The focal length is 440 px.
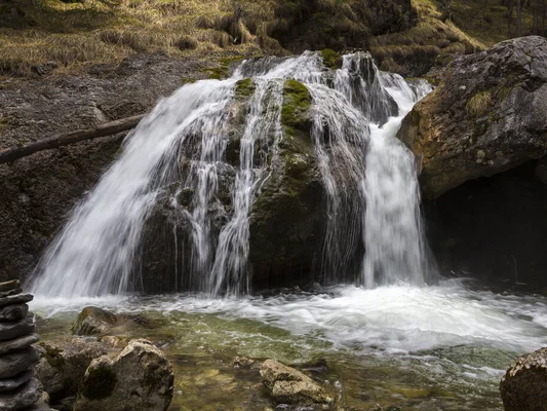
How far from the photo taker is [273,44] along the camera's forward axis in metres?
19.0

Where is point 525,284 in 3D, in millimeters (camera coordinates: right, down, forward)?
(5374, 1671, 9261)

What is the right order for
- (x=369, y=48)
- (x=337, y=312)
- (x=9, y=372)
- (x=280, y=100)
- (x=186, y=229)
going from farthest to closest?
(x=369, y=48) → (x=280, y=100) → (x=186, y=229) → (x=337, y=312) → (x=9, y=372)

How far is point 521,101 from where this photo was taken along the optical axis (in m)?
8.36

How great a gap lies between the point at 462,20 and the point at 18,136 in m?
30.4

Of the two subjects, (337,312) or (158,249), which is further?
(158,249)

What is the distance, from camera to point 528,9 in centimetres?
3325

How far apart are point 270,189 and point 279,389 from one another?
458 centimetres

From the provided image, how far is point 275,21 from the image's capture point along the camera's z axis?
19687 mm

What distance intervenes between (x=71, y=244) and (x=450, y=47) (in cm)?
2088

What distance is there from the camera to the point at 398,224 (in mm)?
9213

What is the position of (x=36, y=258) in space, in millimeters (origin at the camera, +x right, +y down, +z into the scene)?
(-4702, 1048, 8711)

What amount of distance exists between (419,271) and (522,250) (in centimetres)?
292

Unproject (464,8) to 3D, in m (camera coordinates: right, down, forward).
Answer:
(14.17, -14.58, 32.32)

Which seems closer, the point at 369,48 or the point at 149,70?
the point at 149,70

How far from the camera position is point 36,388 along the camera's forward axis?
3227mm

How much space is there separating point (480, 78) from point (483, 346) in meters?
5.85

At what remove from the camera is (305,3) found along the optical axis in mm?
21222

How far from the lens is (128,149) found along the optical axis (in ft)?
33.0

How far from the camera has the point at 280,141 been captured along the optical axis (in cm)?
866

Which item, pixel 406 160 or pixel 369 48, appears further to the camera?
pixel 369 48

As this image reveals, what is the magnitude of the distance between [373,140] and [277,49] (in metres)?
10.4

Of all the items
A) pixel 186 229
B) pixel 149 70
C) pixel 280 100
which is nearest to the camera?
pixel 186 229
